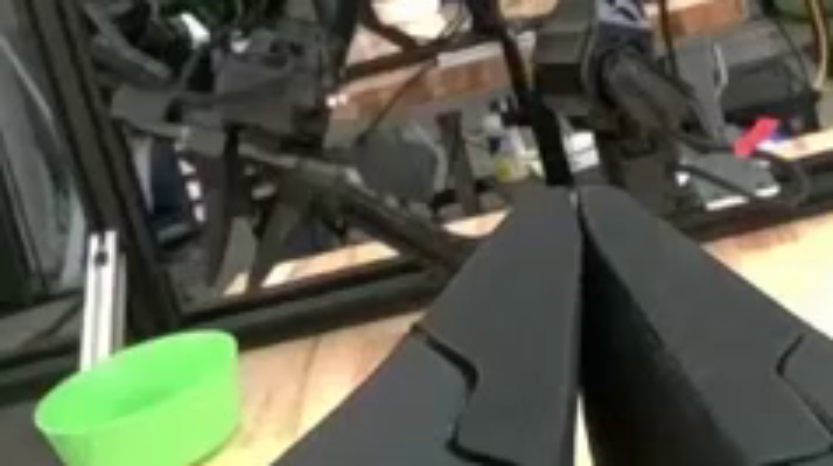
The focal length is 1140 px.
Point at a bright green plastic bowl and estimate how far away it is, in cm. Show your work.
Pixel: (134, 418)
Endpoints: (50, 445), (236, 383)
Size in pixels = sqrt((236 - 50)^2 + (445 - 383)^2) = 196 px
Actual size: about 10.2 cm
Distance from the camera = focal length * actual size / size in pixels = 1140 * 10.2 / 196 = 59.3 cm
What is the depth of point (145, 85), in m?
0.681
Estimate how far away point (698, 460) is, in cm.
7.1
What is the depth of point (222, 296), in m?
0.839
